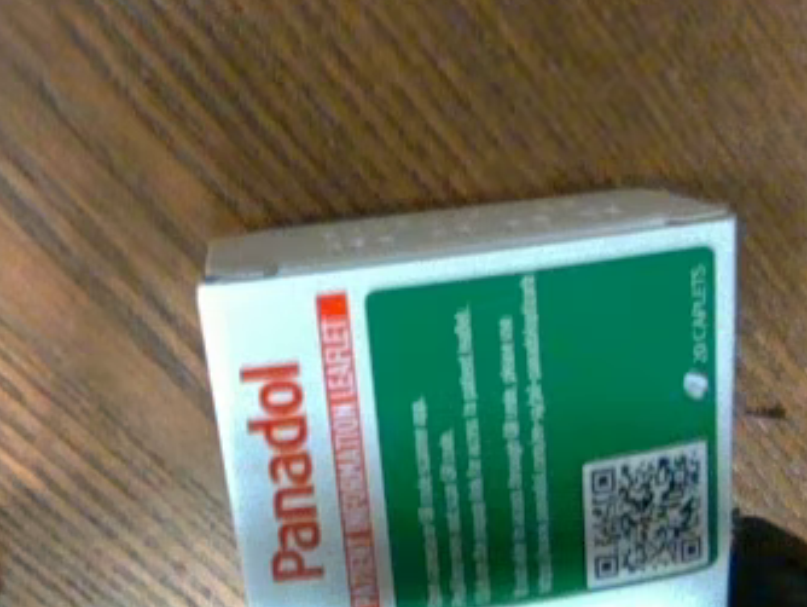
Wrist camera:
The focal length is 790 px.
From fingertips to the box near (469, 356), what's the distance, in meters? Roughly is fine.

Approximately 0.04 meters.

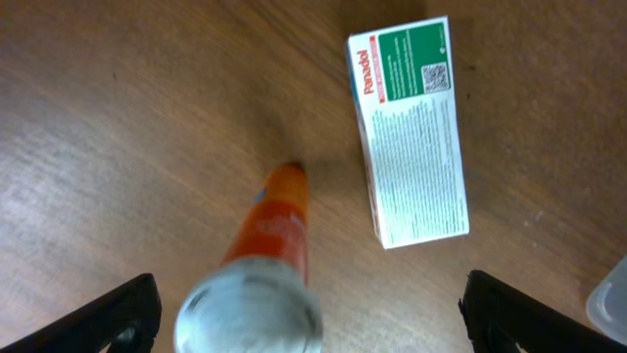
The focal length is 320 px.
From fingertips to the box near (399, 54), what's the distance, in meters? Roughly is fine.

Approximately 0.13 meters.

